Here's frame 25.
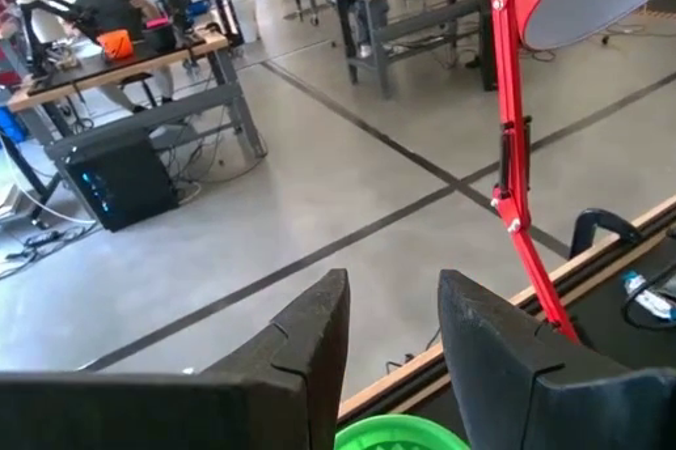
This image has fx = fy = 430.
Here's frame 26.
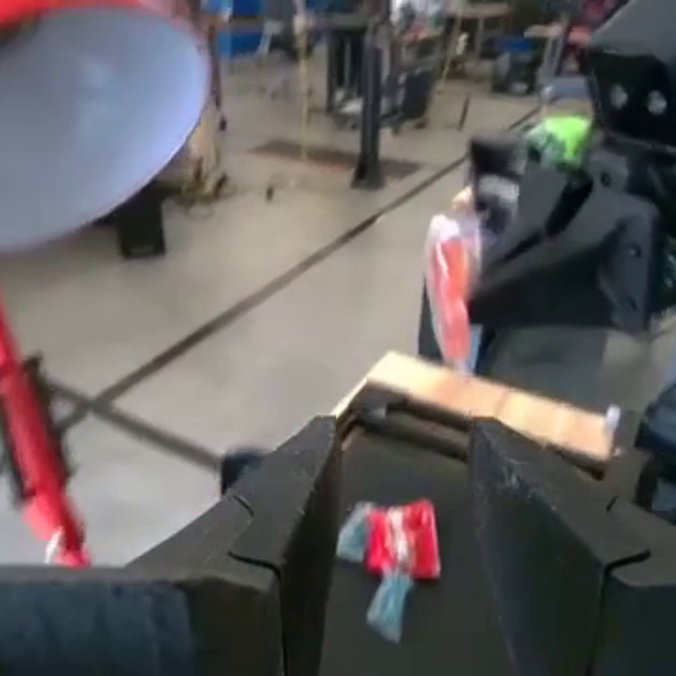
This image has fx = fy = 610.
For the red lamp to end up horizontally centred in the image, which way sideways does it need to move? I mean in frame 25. left
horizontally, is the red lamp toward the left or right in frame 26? left
